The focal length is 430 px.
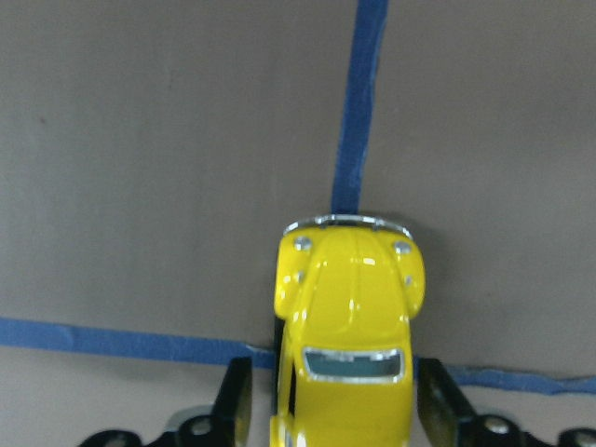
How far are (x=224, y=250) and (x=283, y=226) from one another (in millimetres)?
23

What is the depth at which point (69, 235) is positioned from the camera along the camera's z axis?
15.0 cm

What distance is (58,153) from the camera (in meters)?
0.15

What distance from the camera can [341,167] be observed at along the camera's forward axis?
15.1cm

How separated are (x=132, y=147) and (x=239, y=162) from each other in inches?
1.43

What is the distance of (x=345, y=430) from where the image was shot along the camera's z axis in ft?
0.42

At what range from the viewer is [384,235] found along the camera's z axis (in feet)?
0.45

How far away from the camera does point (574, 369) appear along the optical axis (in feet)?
0.56

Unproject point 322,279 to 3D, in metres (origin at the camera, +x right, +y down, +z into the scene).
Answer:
(0.007, 0.017, 0.131)

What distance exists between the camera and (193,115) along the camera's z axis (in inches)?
5.76

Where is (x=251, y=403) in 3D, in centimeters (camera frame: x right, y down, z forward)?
(-1.8, 6.4, 15.6)

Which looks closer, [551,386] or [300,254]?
[300,254]

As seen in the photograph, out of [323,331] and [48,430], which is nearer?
[323,331]

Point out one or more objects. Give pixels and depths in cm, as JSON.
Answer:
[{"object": "tape", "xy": [358, 102], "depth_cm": 14.8}]

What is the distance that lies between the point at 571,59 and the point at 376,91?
7.0 cm

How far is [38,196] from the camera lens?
14.7 cm

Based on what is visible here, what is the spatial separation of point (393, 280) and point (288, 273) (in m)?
0.03
